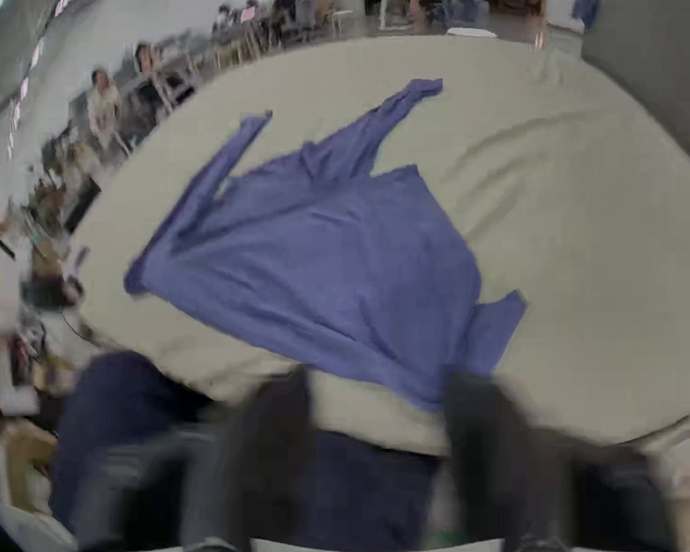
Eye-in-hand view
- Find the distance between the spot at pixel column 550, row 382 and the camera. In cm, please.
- about 19.7 centimetres
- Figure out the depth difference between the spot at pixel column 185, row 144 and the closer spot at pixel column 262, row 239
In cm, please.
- about 30.0 centimetres
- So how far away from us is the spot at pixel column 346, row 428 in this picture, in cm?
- about 23.5 centimetres
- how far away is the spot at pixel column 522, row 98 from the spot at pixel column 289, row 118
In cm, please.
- about 56.8 centimetres
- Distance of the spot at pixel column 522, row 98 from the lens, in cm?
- about 43.0 centimetres
